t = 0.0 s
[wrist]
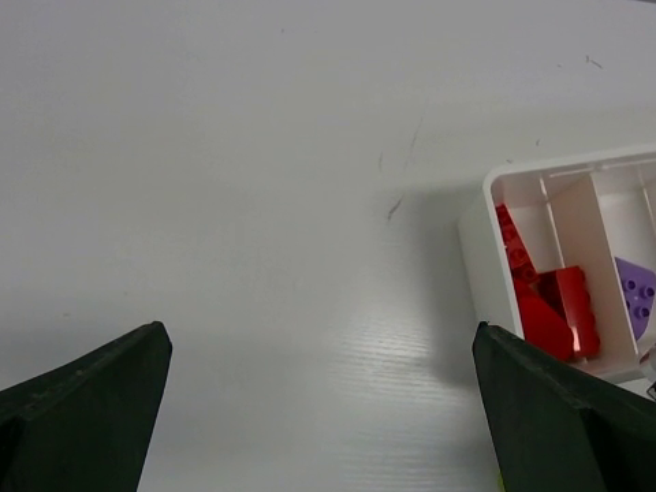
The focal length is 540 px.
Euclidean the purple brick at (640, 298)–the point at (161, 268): 0.354 m.
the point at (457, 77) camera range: 0.439 m.
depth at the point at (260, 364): 0.381 m.
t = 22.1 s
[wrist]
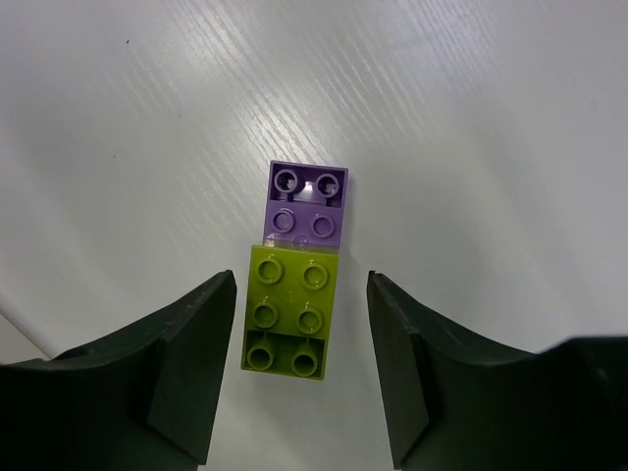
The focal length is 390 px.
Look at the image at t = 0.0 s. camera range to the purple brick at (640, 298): 0.391 m.
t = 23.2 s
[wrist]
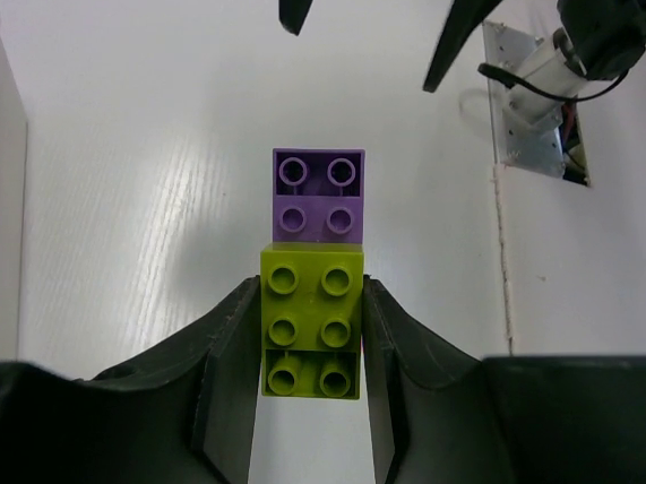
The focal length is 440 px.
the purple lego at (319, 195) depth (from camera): 0.155 m.
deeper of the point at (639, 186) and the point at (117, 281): The point at (639, 186).
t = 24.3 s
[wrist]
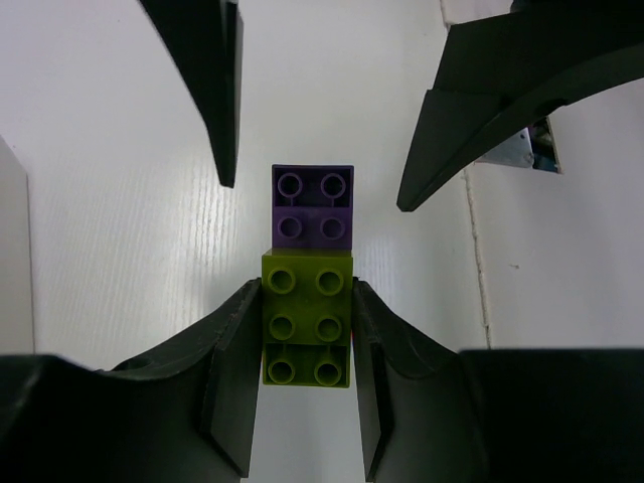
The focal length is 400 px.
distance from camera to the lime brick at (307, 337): 0.137 m.
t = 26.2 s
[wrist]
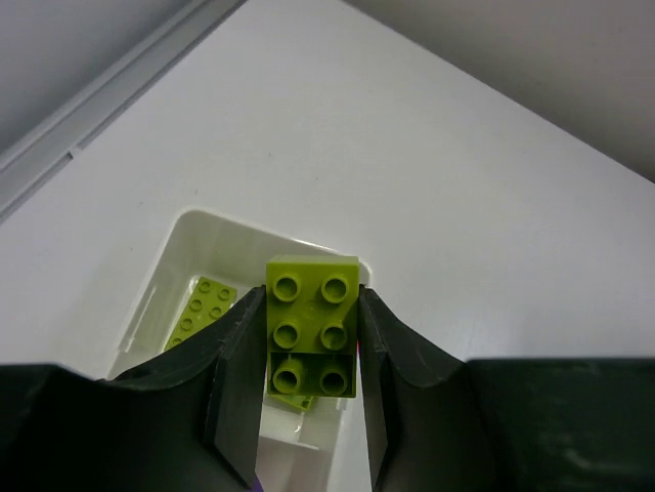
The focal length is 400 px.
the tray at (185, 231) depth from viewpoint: 0.278 m.
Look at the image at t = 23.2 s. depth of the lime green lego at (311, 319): 0.137 m.
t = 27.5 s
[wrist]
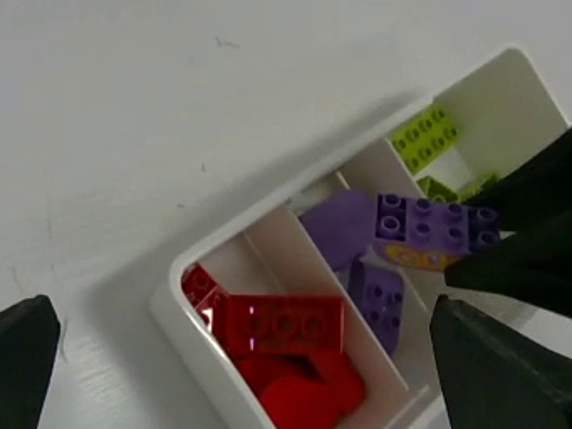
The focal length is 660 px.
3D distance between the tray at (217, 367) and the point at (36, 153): 0.167 m.
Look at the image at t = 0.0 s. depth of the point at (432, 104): 0.432 m.
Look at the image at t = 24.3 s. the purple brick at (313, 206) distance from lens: 0.151 m.
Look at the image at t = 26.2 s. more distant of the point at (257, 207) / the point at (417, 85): The point at (417, 85).
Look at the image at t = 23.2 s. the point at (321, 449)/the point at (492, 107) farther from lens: The point at (492, 107).
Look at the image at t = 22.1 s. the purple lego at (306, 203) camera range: 0.153 m.
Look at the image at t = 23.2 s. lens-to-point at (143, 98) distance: 0.363 m.
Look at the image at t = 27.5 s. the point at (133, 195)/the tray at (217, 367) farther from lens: The point at (133, 195).
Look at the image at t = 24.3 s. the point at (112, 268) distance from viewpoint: 0.321 m.
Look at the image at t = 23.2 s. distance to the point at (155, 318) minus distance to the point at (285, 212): 0.164 m.
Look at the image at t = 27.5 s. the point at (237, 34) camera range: 0.458 m.
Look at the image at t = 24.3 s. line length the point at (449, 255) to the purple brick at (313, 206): 0.285 m.
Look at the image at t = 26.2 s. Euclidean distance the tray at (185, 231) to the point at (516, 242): 0.352 m.
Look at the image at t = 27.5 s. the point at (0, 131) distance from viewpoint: 0.370 m.
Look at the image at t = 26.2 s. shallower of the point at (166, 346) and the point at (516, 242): The point at (166, 346).
